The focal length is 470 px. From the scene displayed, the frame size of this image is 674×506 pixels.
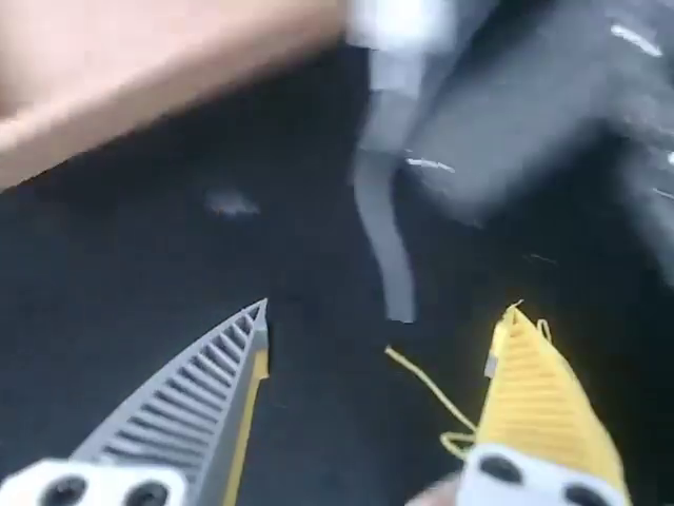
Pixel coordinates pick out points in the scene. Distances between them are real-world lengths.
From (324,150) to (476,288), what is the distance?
8.7 centimetres

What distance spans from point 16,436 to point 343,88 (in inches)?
8.96

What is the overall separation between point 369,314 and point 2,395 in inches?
7.18

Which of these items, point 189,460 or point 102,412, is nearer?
point 189,460

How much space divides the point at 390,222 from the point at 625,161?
0.095m

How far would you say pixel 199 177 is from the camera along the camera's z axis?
0.209 meters

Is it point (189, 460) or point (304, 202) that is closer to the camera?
point (189, 460)

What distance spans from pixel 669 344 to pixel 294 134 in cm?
17.9

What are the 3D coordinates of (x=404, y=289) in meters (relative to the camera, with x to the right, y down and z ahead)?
(0.029, 0.015, 0.206)

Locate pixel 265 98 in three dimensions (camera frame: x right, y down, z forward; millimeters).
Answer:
(-30, -67, 203)

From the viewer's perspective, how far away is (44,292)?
222 mm

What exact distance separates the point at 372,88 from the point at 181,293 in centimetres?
12.3

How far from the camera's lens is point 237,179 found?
0.680 ft

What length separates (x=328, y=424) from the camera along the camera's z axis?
216 mm

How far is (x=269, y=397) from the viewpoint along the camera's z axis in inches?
8.54

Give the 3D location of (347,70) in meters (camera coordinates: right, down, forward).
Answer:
(0.004, -0.077, 0.198)

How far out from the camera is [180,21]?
0.678 ft

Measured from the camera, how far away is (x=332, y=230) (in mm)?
206

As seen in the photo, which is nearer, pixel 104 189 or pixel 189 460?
pixel 189 460

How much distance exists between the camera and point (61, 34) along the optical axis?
0.213m

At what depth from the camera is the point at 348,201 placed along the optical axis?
20.4 cm
